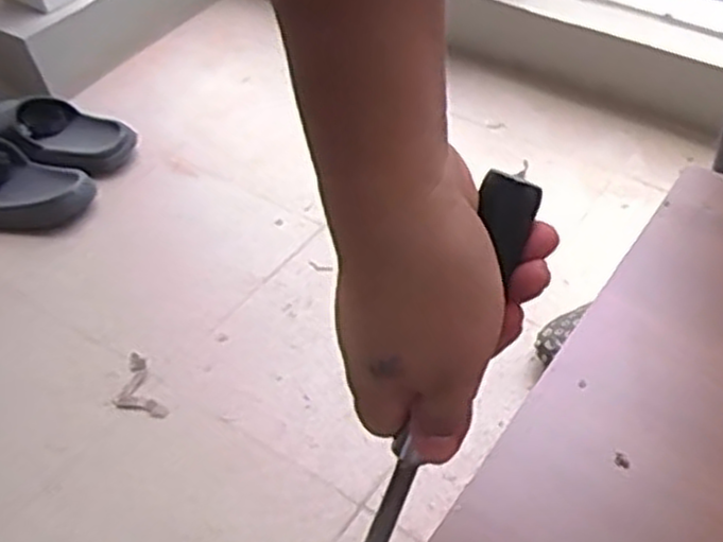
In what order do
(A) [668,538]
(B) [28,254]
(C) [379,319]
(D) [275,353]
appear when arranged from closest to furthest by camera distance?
(C) [379,319] < (A) [668,538] < (D) [275,353] < (B) [28,254]

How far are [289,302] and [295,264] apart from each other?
0.203 feet

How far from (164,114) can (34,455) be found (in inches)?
23.06

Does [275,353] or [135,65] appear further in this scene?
[135,65]

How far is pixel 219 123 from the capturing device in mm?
1312

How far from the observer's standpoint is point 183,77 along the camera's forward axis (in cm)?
138.7

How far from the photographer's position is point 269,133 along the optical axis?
1.294 meters

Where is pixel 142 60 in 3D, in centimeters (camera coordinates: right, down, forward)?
(-35.3, -34.6, 139.5)

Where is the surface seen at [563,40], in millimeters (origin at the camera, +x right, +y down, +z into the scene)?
(298, -340, 1170)

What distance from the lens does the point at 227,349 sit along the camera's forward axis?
99.6cm

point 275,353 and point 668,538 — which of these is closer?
point 668,538

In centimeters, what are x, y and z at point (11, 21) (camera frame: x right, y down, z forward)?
(-51.1, -37.0, 128.0)

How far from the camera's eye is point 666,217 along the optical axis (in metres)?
0.545

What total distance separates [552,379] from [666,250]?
0.429 ft

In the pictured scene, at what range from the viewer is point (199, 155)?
125.5 centimetres

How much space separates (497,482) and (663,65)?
88.6 cm

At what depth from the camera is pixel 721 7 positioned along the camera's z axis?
1.107 meters

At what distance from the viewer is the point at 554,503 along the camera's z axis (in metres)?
0.420

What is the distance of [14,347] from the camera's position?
1029 mm

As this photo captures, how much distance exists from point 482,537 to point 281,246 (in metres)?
0.735

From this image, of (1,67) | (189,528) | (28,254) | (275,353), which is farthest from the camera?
(1,67)

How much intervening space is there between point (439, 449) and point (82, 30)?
1.163m

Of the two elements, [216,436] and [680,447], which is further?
[216,436]
